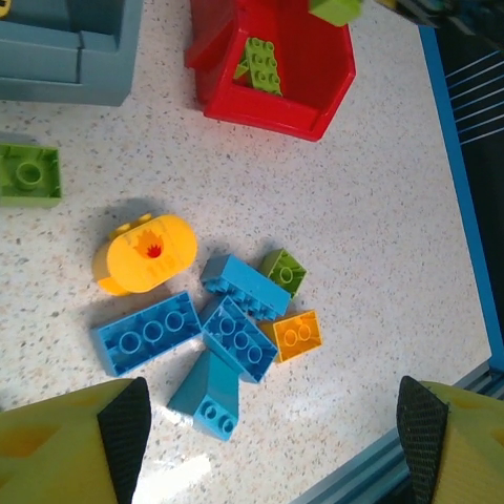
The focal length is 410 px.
**Relative to the lone green square brick at x=26, y=173, is a leftward gripper move in the camera view a move away from or toward it?**
Toward.

**From the camera's view, which way would the lone green square brick at x=26, y=173 have to be slid to move it away from the gripper, left or right?**
Left.

**If a loop walks image rows from top to bottom, which of the lone green square brick at x=26, y=173 or the small green brick at x=284, y=271 does it hit first?**
The lone green square brick.

